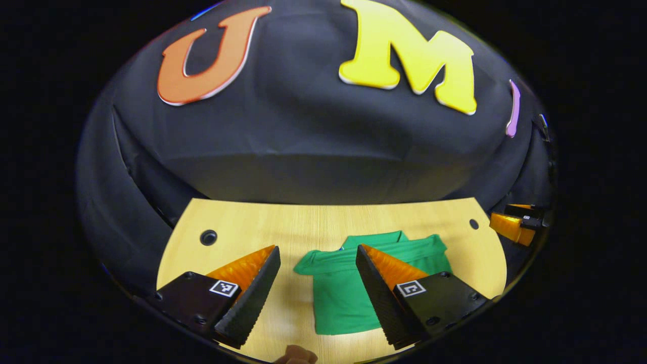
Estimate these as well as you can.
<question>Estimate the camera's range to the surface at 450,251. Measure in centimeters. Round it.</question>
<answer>Estimated at 34 cm.</answer>
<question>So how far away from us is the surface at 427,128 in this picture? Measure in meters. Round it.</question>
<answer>It's about 0.25 m away.</answer>
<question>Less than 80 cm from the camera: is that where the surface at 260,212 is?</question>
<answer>yep</answer>
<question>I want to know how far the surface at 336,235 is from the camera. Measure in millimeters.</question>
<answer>About 389 mm.</answer>
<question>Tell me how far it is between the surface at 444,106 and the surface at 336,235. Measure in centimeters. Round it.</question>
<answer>About 43 cm apart.</answer>
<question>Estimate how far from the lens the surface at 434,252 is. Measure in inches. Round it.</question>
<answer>12 in.</answer>
